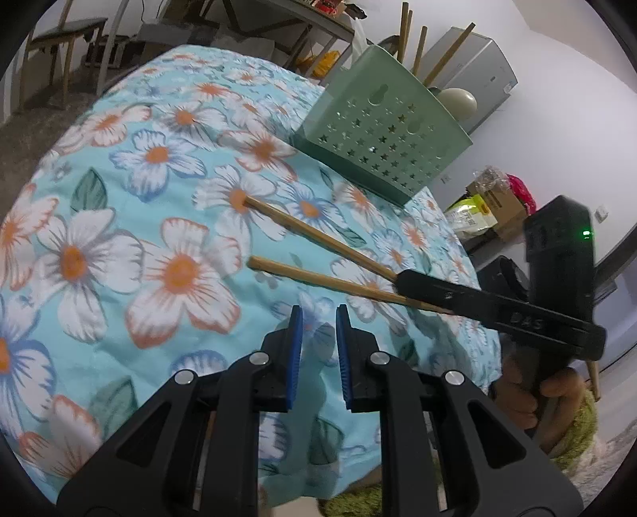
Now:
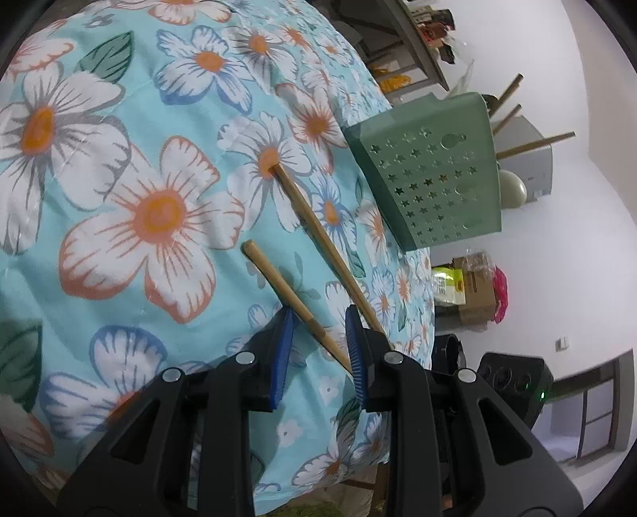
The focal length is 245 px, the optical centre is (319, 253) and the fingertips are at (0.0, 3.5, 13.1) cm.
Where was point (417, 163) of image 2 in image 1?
[363, 130]
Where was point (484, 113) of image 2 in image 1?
[389, 57]
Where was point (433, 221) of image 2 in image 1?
[408, 168]
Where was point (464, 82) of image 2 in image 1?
[358, 43]
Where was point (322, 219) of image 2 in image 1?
[303, 218]
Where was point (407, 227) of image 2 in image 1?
[390, 184]
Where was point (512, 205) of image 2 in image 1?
[468, 115]
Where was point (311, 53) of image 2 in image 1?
[229, 95]
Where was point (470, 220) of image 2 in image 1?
[440, 149]
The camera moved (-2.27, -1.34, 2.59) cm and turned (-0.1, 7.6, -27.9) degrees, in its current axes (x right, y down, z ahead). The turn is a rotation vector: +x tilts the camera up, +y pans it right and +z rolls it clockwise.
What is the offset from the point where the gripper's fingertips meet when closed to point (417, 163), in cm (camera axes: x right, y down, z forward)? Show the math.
Same point in image 1: (363, 130)
Lens distortion: large, but it mostly cancels out here
Without the rotation = (363, 130) rotated by (0.1, -7.6, 27.9) degrees = (382, 159)
Shift in x = 382 - 417 = -35 px
Pixels from centre = 382 - 319 = 63 px
Depth = (focal length * move right - pixels from centre * move ahead) / shift = (245 * (-2.27) - 63 * 2.59) / (-35) = (-556.15 - 163.17) / (-35) = -719.32 / (-35) = 20.6 cm
Right of the camera ≈ 9.1 cm
Down from the camera ≈ -8.4 cm
From the fingertips = (right, down, depth) - fingertips = (9.1, -8.4, 20.6) - (0.0, 3.5, 13.1) = (9.1, -11.9, 7.5) cm
Between the fingers? no
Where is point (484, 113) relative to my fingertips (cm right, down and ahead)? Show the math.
Same point in image 1: (389, 57)
Lens distortion: too large to triangulate
Depth ≈ 14.3 cm
Right of the camera ≈ 13.6 cm
Down from the camera ≈ -11.6 cm
From the fingertips = (right, down, depth) - fingertips = (13.6, -11.6, 14.3) - (0.0, 3.5, 13.1) = (13.6, -15.1, 1.2) cm
Between the fingers? no
